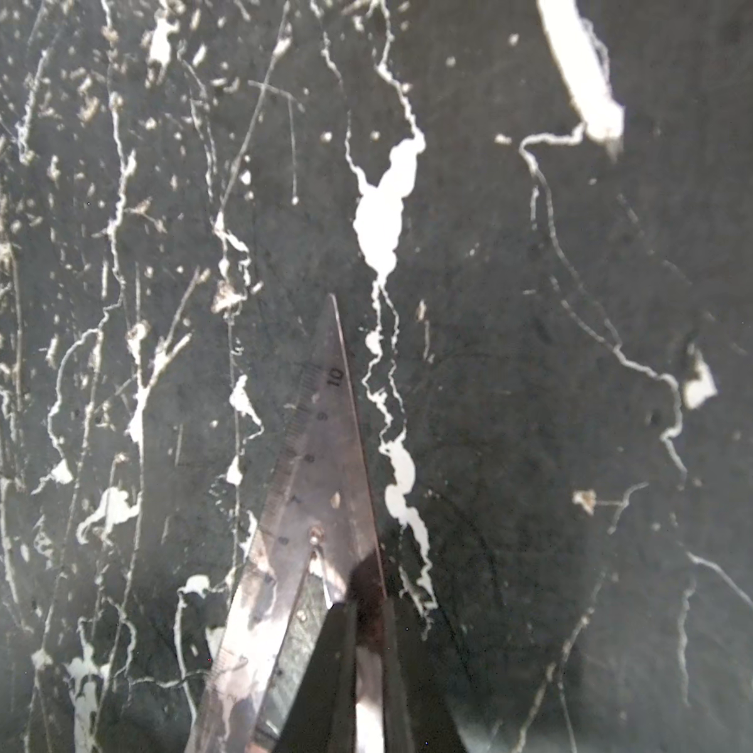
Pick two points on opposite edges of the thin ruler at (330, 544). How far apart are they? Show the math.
True span ≈ 2.7 cm
Opposite edges: (259, 523), (379, 560)
Apparent span = √((379 − 259)² + (560 − 523)²) = 126 px
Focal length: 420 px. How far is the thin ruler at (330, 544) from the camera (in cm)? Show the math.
Depth = focal length × true span ÷ apparent span = 420 × 2.7 ÷ 126 = 9.0 cm
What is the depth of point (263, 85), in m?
0.09
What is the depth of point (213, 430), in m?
0.10
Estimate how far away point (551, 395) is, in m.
0.08
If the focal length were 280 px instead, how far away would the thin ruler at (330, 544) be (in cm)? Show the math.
Depth = focal length × true span ÷ apparent span = 280 × 2.7 ÷ 126 = 6.0 cm
